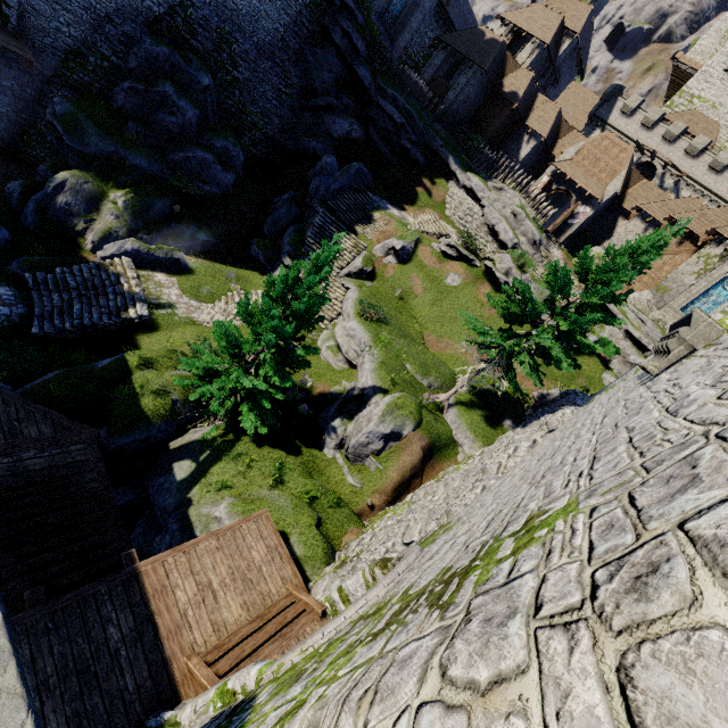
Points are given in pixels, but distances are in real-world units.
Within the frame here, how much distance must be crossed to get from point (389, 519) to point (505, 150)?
1593 inches

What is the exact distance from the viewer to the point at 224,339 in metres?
11.5

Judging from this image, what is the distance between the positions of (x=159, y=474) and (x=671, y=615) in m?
13.6

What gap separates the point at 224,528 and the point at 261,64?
1206 inches

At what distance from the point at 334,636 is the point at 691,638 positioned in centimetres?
442

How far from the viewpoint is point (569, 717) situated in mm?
1288

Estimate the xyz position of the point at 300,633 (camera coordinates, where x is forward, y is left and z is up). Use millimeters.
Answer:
(7664, 1329, -5664)

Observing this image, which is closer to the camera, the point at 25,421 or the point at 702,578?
the point at 702,578

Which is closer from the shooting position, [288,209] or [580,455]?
[580,455]

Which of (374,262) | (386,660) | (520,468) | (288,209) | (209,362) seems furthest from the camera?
(288,209)

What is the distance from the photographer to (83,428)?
10188 mm

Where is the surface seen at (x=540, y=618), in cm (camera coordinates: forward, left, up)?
(168, -81, -117)

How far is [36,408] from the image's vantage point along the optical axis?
9.77m

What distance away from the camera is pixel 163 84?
69.2 feet

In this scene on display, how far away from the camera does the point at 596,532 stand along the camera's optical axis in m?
2.15

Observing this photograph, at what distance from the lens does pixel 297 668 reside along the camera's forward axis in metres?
4.26

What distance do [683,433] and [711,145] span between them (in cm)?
6049

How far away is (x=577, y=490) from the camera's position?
331 cm

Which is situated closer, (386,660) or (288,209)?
(386,660)

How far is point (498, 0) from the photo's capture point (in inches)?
3036

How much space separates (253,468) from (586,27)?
5316 cm

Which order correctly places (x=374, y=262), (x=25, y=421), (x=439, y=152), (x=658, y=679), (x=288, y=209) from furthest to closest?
(x=439, y=152), (x=288, y=209), (x=374, y=262), (x=25, y=421), (x=658, y=679)

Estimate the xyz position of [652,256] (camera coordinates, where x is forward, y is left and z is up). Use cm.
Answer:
(1257, -996, 371)
